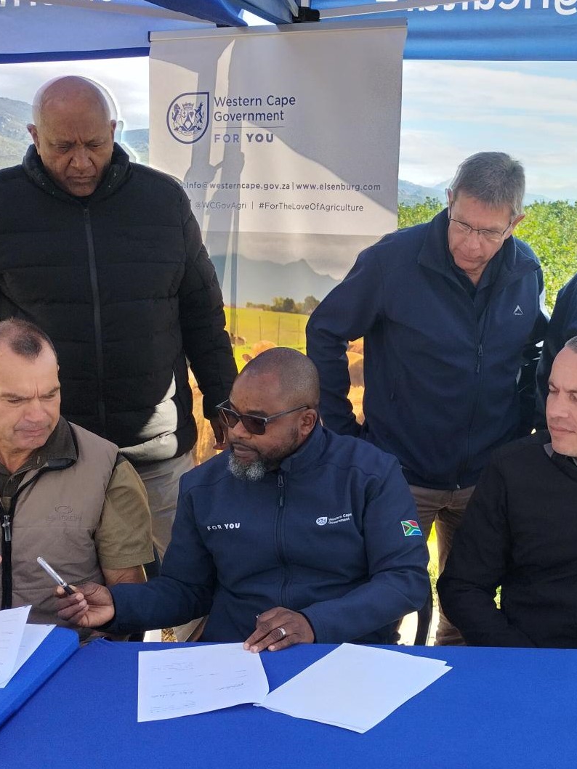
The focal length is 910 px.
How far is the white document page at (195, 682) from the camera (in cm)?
182.8
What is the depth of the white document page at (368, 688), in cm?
180.4
